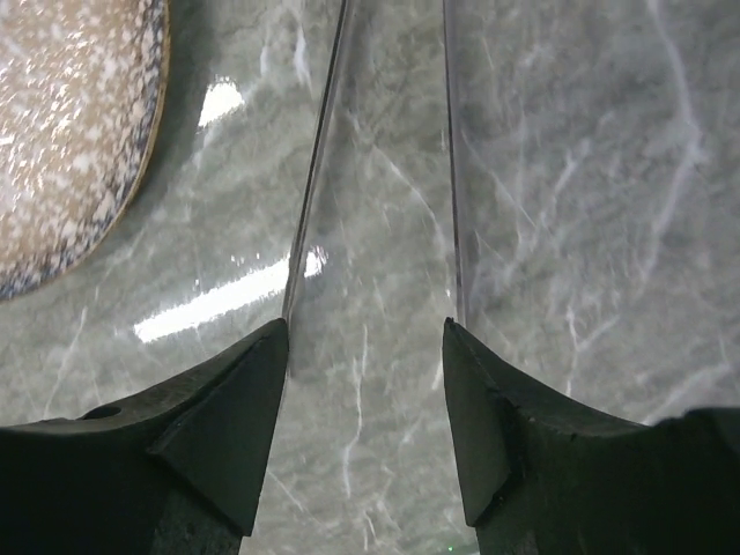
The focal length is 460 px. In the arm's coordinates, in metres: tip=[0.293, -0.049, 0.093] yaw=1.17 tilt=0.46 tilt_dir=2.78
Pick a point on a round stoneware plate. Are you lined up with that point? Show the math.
Round stoneware plate: pixel (83, 63)
Where the gripper would land: (372, 242)
Gap right in the image ≈ -0.118 m
Gap up in the image ≈ 0.083 m
Image right, in the arm's axes = (cos(yaw), sin(yaw)) = (cos(1.17), sin(1.17)) = (0.390, 0.921)
Image up, in the arm's axes = (-sin(yaw), cos(yaw)) = (-0.921, 0.390)
Move = gap right × image right + gap up × image up = -0.118 × (0.390, 0.921) + 0.083 × (-0.921, 0.390) = (-0.122, -0.076) m
Target = tip + move = (0.293, -0.049) + (-0.122, -0.076) = (0.171, -0.125) m
Length of the move = √((-0.122)² + (-0.076)²) = 0.144 m
Lined up (within 0.02 m)? 0.144 ≥ 0.02, so no
